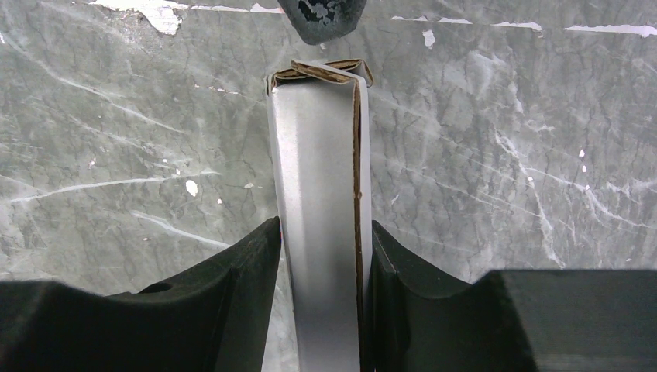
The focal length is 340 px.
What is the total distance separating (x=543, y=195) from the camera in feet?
0.683

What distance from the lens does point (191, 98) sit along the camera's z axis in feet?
0.525

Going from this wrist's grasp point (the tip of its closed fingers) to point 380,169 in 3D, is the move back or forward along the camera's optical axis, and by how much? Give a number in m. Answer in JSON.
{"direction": "forward", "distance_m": 0.037}

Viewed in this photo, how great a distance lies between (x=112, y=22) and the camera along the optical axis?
0.146 metres

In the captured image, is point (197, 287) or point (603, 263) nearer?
point (197, 287)

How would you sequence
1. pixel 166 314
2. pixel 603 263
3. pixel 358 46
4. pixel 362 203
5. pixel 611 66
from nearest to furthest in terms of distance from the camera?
pixel 166 314 < pixel 362 203 < pixel 358 46 < pixel 611 66 < pixel 603 263

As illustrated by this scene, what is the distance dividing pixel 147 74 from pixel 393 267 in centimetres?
14.1

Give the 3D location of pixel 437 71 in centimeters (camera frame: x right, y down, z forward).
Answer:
(5.4, -5.9, 17.5)

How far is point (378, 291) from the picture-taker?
96 mm

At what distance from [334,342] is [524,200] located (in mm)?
155

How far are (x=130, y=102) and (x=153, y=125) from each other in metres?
0.014

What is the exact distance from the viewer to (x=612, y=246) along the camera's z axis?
23.0 cm

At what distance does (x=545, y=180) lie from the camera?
0.673 ft

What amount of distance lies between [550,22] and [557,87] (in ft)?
0.117

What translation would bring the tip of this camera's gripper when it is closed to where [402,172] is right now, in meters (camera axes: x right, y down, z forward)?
(0.044, -0.025, 0.039)

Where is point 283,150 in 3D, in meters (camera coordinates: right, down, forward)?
(-0.015, -0.010, 0.100)

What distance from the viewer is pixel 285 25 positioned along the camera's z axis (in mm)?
157

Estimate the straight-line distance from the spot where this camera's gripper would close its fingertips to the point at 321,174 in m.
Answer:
0.053

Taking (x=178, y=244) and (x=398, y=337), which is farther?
(x=178, y=244)

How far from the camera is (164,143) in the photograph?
164 mm

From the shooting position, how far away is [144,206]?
17.1 cm

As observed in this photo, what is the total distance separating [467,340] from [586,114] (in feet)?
0.692

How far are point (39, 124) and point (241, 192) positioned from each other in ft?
0.312

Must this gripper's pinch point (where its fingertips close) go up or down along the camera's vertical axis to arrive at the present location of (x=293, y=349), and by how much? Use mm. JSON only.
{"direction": "down", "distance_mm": 87}

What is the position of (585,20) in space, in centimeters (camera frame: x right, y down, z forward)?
(13.5, -8.8, 17.9)

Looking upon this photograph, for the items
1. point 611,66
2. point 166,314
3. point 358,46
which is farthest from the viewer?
point 611,66

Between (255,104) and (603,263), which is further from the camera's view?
(603,263)
